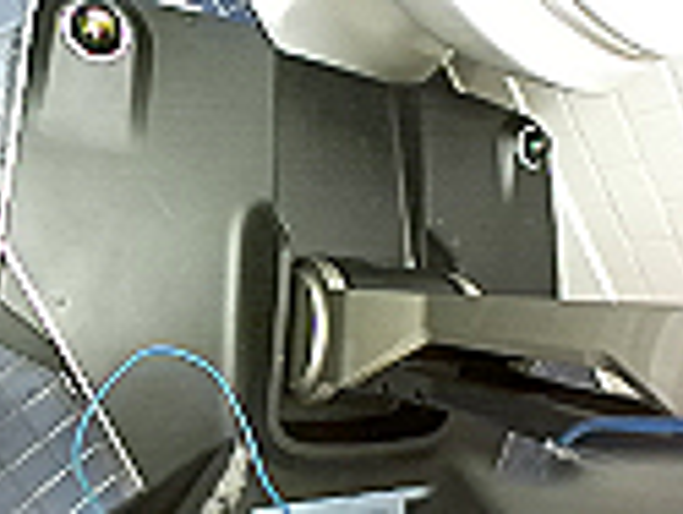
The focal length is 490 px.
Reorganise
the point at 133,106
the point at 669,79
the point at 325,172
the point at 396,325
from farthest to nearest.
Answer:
the point at 669,79 → the point at 325,172 → the point at 133,106 → the point at 396,325

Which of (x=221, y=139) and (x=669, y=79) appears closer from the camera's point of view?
(x=221, y=139)

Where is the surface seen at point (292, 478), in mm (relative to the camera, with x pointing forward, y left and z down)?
(432, 44, 199)

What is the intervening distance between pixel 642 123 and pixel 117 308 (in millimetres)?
805

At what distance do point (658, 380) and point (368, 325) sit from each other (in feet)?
0.573

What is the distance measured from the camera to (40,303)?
0.357 m

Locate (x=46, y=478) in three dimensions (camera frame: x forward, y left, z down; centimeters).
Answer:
(62.1, 40.1, 30.2)

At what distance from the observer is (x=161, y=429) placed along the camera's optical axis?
0.385m

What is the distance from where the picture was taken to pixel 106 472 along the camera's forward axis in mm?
684

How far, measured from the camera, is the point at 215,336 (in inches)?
16.58

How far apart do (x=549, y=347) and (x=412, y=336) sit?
8.9 centimetres

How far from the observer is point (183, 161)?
1.433 feet

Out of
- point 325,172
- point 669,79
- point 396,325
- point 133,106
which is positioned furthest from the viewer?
point 669,79

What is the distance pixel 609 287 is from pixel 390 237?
0.659 meters

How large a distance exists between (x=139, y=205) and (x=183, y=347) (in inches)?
5.04

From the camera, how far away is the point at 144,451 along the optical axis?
37.7 centimetres

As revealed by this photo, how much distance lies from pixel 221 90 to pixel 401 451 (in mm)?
390

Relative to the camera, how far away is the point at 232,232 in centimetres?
44.6

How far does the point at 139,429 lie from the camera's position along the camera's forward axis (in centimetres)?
37.7

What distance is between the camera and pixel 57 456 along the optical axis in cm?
63.0

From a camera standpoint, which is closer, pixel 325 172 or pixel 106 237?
pixel 106 237

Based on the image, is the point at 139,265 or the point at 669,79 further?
the point at 669,79

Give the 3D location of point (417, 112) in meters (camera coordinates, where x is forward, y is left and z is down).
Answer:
(0.593, -0.088, -0.170)
